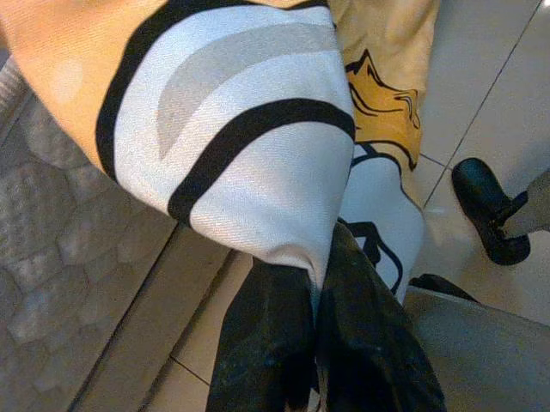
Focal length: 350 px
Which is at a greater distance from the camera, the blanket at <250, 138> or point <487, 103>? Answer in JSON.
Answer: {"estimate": "point <487, 103>"}
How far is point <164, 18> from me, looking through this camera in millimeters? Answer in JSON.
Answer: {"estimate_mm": 77}
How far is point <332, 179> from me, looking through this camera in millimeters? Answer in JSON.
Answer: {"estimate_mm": 73}
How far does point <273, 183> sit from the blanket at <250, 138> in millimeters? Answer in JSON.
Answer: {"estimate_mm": 10}
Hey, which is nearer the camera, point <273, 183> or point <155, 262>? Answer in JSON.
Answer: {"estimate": "point <273, 183>"}
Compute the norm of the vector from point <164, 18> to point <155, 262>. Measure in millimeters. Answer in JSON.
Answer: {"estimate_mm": 344}
